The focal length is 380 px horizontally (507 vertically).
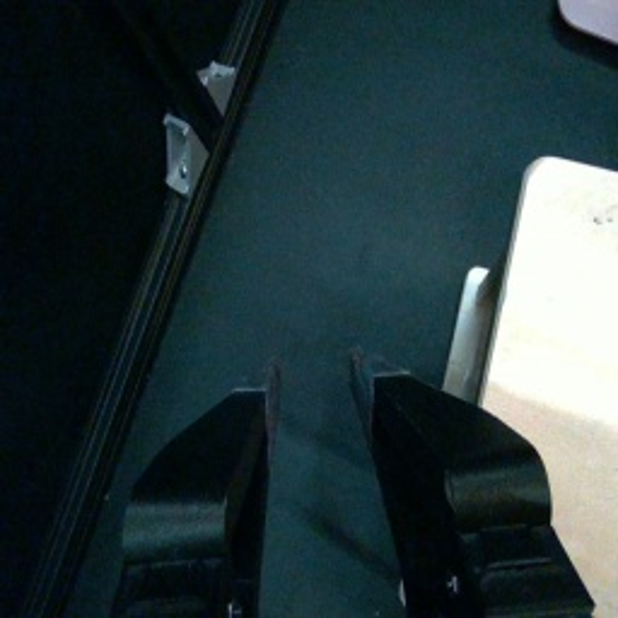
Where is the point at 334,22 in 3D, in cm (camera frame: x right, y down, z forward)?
(2.3, -19.5, 33.9)

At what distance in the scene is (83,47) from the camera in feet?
0.774

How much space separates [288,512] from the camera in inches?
11.32

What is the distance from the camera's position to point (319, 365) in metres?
0.299

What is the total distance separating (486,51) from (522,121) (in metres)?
0.055

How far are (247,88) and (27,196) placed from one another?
0.190m

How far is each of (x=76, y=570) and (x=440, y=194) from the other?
38.0 centimetres

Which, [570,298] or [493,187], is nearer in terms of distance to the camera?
[570,298]

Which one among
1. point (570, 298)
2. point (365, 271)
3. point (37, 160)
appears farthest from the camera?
point (365, 271)

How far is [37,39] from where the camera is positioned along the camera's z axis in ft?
0.700

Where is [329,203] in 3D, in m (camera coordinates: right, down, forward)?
(0.017, -0.066, 0.316)

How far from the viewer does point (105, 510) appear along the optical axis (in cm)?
32.0

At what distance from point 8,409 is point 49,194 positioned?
0.374ft

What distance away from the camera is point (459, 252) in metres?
0.288

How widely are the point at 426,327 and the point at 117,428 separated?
0.262 m

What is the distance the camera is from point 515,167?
28.8cm

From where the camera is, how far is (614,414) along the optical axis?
0.135 metres

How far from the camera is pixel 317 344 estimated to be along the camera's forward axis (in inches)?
11.87

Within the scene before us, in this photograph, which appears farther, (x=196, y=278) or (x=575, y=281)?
(x=196, y=278)

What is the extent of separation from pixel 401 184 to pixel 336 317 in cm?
9.7

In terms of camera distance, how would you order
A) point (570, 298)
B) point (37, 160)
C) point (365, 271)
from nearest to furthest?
point (570, 298)
point (37, 160)
point (365, 271)

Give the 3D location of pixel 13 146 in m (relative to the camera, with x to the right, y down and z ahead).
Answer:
(-0.172, -0.072, 0.217)

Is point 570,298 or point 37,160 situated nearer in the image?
point 570,298
